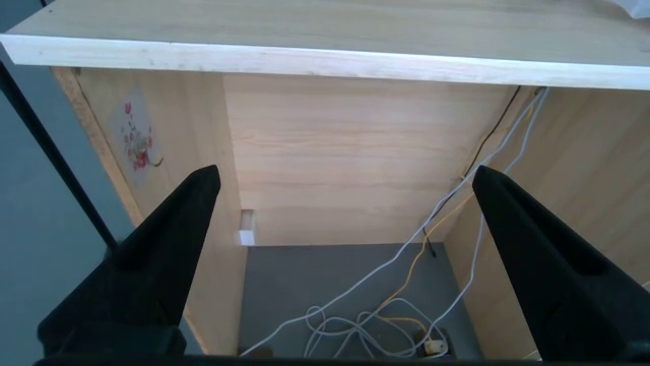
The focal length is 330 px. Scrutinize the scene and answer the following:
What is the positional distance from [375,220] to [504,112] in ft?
1.597

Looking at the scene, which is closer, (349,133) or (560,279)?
(560,279)

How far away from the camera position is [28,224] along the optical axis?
1.206 meters

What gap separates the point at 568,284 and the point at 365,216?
1005 millimetres

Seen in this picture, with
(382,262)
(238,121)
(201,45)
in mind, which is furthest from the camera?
(382,262)

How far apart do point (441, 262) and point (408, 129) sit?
55.1 centimetres

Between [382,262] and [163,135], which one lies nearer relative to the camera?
[163,135]

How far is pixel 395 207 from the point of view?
106.2 centimetres

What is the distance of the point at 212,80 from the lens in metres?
0.624

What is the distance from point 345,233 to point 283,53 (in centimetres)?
94.7

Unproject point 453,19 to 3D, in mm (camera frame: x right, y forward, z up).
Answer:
(104, 258, 136)

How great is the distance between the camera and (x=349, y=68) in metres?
0.238

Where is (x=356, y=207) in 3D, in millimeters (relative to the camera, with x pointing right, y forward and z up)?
(116, 1046, -43)

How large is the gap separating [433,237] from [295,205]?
20.47 inches

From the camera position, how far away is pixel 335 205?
102.8 centimetres

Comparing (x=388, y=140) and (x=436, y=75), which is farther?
(x=388, y=140)

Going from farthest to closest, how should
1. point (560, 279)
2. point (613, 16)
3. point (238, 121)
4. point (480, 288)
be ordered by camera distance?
point (480, 288)
point (238, 121)
point (613, 16)
point (560, 279)

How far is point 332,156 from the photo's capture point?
879mm

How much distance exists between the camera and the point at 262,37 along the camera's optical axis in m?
0.231

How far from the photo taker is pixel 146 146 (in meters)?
0.360

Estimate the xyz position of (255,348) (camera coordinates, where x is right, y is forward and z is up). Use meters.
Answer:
(-0.184, 0.975, -0.442)

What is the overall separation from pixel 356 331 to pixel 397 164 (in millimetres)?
512

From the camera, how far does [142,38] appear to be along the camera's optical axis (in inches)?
8.83
